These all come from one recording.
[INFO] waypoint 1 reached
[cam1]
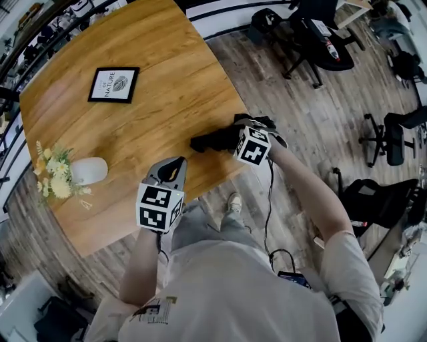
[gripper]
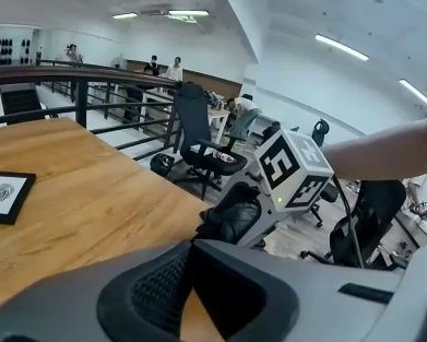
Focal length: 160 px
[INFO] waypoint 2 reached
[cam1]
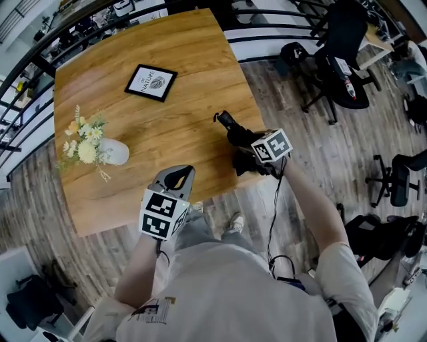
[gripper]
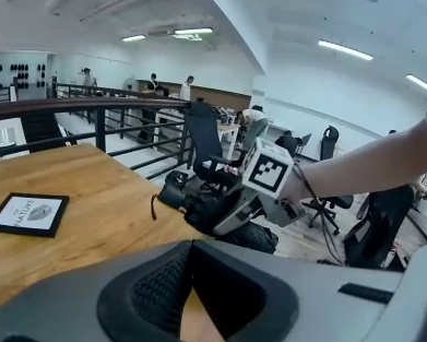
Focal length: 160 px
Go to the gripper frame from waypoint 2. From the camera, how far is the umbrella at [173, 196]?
Around 0.32 m.
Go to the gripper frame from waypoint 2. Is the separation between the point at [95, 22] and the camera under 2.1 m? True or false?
False.
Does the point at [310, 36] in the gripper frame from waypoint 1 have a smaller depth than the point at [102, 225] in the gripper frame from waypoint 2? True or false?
False.
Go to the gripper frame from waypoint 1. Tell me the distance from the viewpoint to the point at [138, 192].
Around 0.38 m.
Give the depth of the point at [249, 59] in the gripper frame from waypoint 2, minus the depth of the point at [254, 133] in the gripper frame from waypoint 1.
-2.00 m.
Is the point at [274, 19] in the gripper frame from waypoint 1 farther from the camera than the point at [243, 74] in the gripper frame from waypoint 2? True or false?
False.
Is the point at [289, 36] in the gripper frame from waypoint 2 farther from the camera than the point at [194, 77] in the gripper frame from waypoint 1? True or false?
False.
